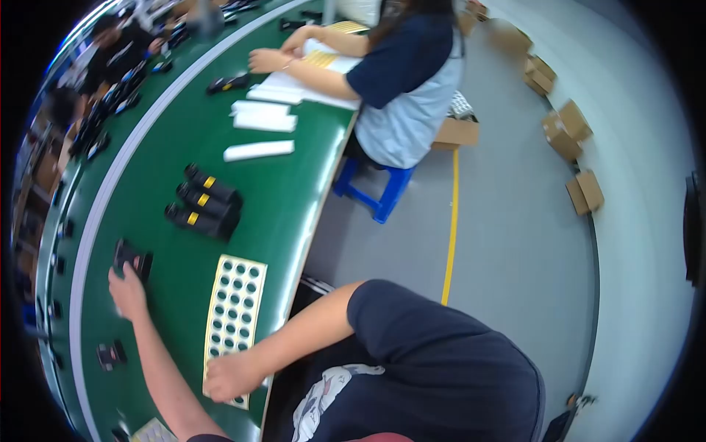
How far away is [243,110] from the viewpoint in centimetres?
50.3

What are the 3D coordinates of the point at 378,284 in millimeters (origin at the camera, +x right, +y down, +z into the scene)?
(34, 84, 330)

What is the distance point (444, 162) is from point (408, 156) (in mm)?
901

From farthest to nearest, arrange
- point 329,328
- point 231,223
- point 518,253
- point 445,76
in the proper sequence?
1. point 518,253
2. point 445,76
3. point 231,223
4. point 329,328

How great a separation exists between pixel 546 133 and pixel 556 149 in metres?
0.32

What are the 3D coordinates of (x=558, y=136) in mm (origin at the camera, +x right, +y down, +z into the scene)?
(2470, -1122, 1720)

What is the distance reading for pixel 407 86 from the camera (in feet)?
1.60

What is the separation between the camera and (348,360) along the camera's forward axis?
0.43 m

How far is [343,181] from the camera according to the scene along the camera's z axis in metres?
1.21

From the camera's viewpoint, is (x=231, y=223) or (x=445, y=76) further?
(x=445, y=76)

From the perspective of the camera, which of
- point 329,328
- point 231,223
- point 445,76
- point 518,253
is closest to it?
point 329,328

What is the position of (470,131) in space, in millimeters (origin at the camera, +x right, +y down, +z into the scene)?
(950, -810, 1574)

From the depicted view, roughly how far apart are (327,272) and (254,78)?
0.96 m

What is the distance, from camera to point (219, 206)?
37.8cm

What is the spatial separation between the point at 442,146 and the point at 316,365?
1.66 meters

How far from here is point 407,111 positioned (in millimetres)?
606

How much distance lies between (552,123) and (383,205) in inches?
96.76

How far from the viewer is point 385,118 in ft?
2.10

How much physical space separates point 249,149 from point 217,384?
0.49 meters

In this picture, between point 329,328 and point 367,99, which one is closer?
point 329,328

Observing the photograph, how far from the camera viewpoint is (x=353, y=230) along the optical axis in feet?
4.09

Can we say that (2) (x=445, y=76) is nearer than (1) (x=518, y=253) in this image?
Yes

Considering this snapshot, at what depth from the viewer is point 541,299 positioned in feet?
3.68
